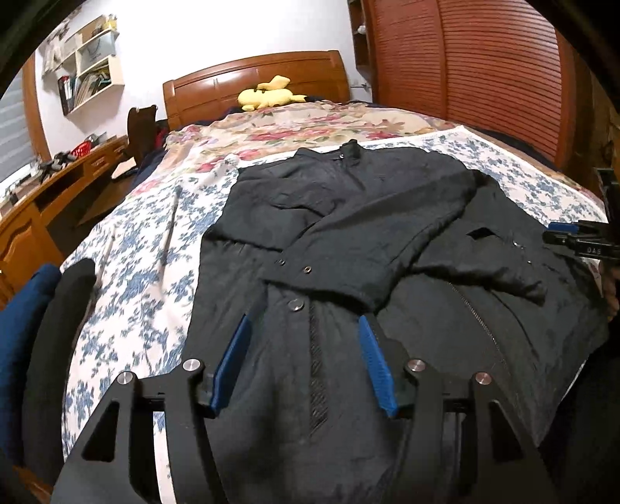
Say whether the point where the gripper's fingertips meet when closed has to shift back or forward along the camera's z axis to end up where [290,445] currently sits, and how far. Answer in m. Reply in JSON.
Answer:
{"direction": "back", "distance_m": 0.021}

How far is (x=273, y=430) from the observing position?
117mm

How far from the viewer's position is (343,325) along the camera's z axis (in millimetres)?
177

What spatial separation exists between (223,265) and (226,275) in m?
0.023

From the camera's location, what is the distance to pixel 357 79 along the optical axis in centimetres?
160.9

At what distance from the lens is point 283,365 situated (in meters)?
0.154

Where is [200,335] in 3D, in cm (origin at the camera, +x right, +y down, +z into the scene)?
(-8.7, 6.2, 18.2)

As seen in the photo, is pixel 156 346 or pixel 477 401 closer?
pixel 477 401

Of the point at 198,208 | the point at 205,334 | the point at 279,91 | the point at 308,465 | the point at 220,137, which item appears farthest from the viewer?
the point at 279,91

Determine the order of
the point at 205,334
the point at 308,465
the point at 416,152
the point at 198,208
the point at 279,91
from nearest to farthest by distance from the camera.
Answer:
the point at 308,465 < the point at 205,334 < the point at 198,208 < the point at 416,152 < the point at 279,91

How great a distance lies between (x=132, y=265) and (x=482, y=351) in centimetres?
46.5

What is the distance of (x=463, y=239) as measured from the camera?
0.238m

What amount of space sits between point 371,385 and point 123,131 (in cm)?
224.6

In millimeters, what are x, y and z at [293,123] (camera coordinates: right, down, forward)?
(-56, -737, 1131)

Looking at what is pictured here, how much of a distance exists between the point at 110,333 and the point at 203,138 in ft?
4.123

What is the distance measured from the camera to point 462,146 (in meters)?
0.571

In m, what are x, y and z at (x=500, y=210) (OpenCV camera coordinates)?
(0.325, -0.084, 0.292)

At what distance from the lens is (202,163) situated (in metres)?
0.710

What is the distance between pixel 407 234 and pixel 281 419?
0.717ft

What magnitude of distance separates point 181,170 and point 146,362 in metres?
0.715

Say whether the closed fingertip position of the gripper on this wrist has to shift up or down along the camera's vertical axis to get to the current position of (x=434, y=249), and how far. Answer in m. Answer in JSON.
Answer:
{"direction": "up", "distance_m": 0.048}

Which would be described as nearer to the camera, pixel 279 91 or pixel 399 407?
pixel 399 407

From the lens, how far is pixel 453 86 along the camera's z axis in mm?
755

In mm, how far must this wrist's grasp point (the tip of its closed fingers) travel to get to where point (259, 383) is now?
56

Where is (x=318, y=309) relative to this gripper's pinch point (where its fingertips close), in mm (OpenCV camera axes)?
(12, 5, 65)

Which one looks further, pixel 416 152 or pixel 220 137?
pixel 220 137

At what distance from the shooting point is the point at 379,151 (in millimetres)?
546
